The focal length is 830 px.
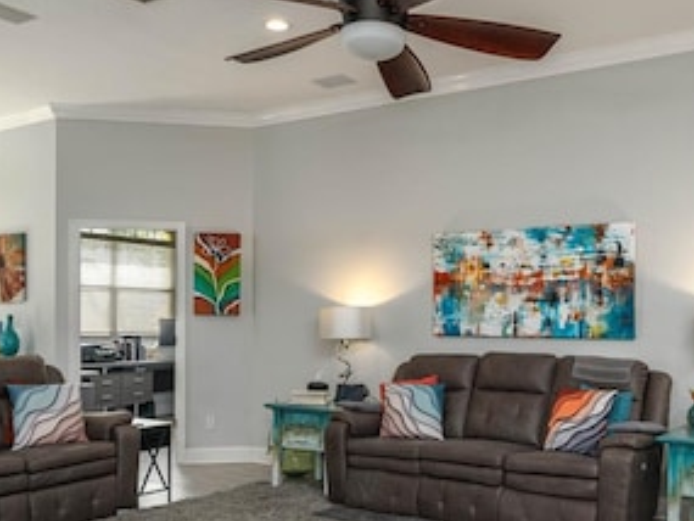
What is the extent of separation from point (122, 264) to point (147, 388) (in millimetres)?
1681

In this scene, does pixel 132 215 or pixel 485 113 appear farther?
pixel 132 215

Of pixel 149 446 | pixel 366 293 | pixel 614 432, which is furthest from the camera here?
pixel 366 293

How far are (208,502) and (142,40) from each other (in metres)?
2.99

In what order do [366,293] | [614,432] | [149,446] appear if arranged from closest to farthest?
1. [614,432]
2. [149,446]
3. [366,293]

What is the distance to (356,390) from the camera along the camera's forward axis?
19.9 feet

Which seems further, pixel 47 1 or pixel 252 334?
pixel 252 334

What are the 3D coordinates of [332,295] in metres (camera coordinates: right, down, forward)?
(-0.11, 0.30, 6.69)

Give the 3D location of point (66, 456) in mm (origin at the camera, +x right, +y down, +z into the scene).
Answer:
(-1606, 1134, 4749)

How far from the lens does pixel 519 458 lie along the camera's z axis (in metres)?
4.58

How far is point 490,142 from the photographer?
5.93m

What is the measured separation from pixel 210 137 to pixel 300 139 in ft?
2.69

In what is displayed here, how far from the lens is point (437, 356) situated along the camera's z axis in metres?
5.76

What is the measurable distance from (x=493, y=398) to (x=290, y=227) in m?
2.46

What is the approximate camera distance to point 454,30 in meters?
3.48

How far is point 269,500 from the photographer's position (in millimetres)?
5445

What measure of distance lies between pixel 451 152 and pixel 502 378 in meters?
1.75

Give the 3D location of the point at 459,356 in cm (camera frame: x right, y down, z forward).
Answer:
(78, 67, 569)

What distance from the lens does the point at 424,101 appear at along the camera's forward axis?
628 cm

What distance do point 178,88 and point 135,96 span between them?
1.49ft

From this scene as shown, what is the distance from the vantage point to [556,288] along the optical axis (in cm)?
552

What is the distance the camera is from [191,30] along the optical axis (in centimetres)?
523

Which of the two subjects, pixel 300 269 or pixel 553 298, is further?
pixel 300 269
